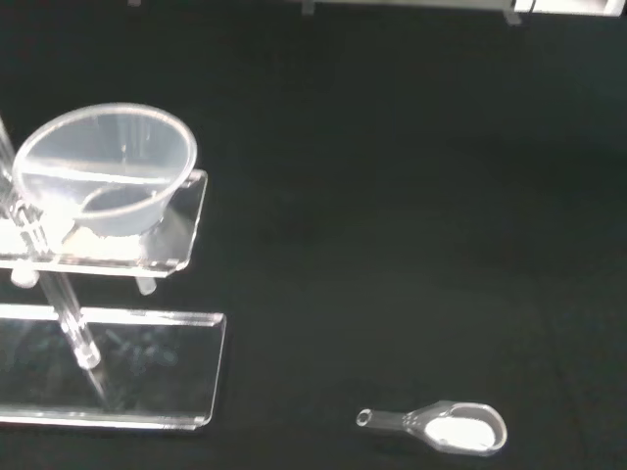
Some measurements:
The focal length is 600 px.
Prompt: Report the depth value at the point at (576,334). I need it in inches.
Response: 20.2

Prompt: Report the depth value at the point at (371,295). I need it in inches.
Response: 20.8

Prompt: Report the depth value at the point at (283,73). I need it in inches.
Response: 29.9

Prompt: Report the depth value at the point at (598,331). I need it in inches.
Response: 20.3

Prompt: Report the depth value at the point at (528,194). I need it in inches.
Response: 24.8

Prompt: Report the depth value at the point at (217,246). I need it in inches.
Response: 22.0

